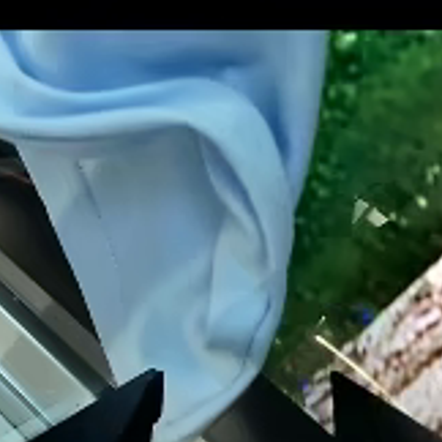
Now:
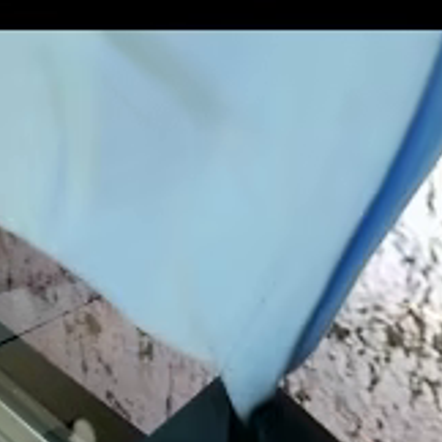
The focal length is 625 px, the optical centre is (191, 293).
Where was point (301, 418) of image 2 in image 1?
on the gripper
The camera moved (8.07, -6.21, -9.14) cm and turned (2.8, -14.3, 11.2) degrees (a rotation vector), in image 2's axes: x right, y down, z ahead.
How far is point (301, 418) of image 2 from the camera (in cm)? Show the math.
Match in image 1: it moves with the camera, so can't triangulate
Depth by eye: about 12.9 cm
